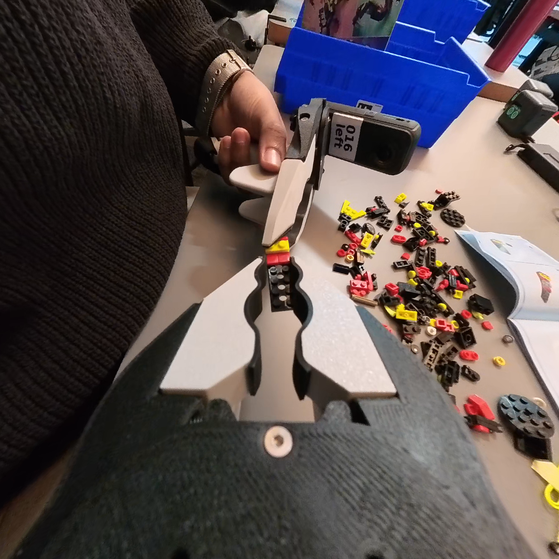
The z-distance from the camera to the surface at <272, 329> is 195 mm.
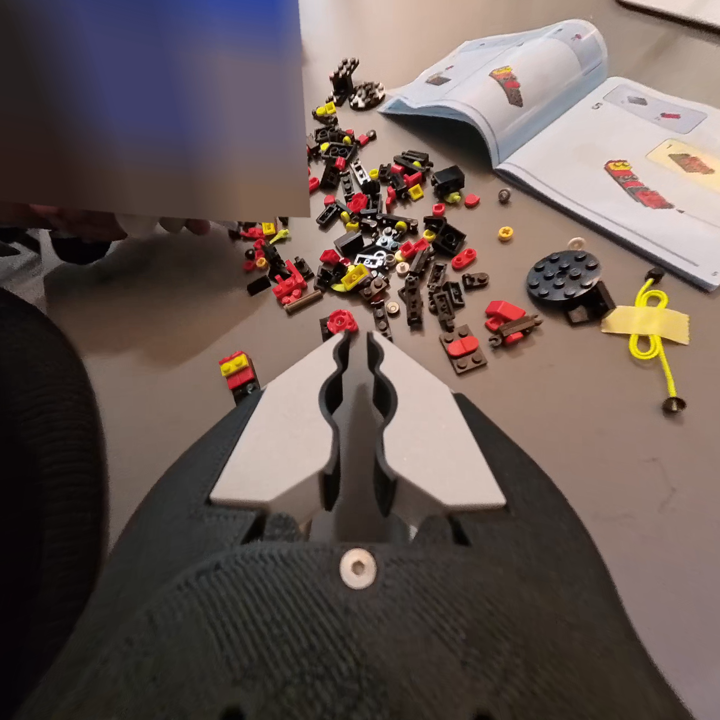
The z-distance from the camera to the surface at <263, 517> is 62 mm.
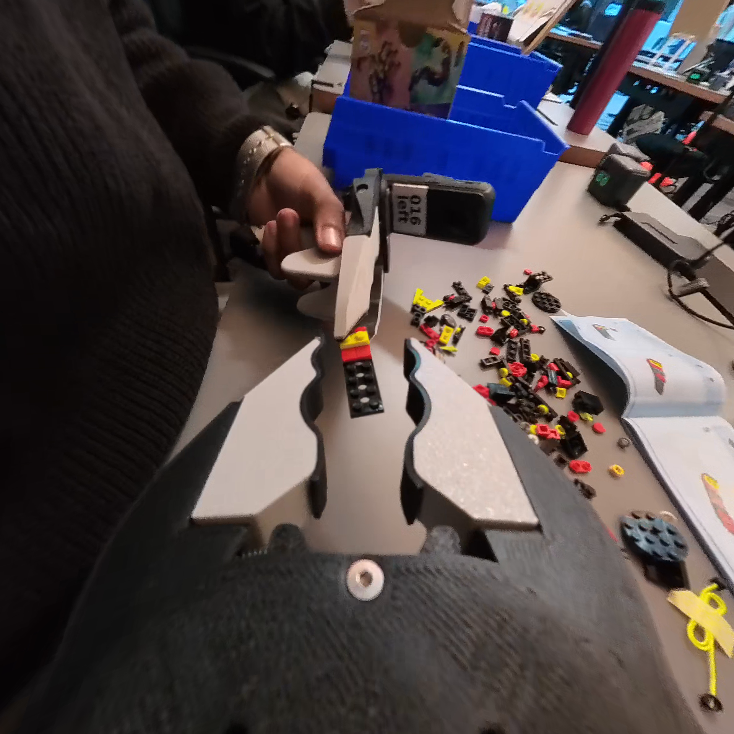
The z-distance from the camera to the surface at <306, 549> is 58 mm.
